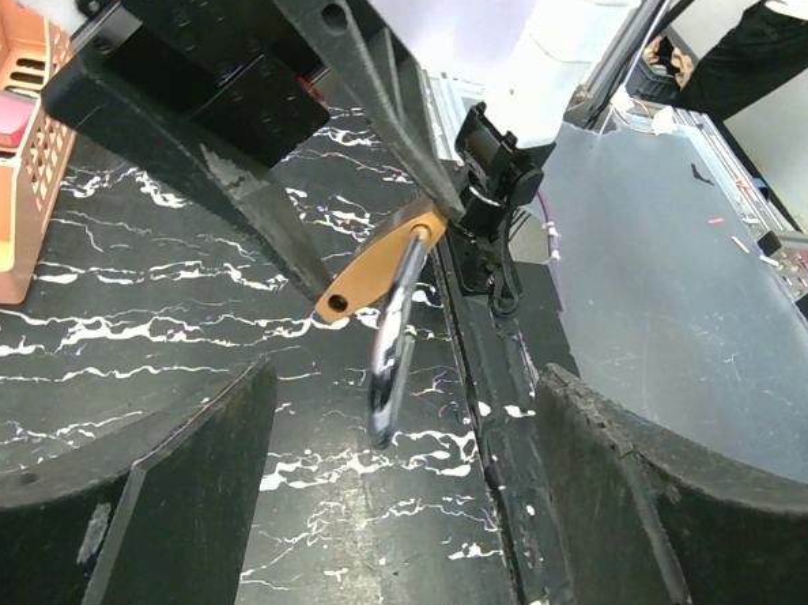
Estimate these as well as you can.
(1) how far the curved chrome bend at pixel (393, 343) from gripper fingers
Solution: The fingertips are 1.7 cm from the curved chrome bend at pixel (393, 343).
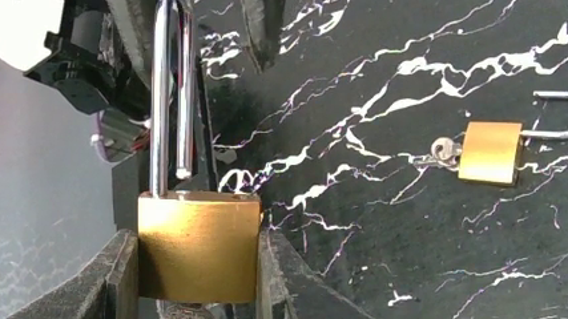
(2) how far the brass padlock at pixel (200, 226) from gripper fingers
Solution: The fingertips are 1.2 cm from the brass padlock at pixel (200, 226).
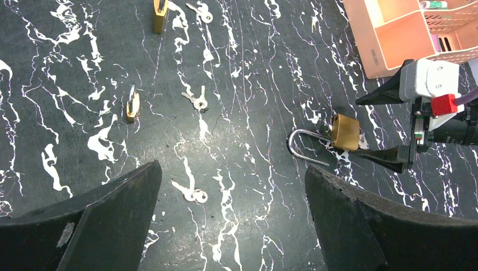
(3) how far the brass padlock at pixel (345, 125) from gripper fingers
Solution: The fingertips are 31.1 cm from the brass padlock at pixel (345, 125).
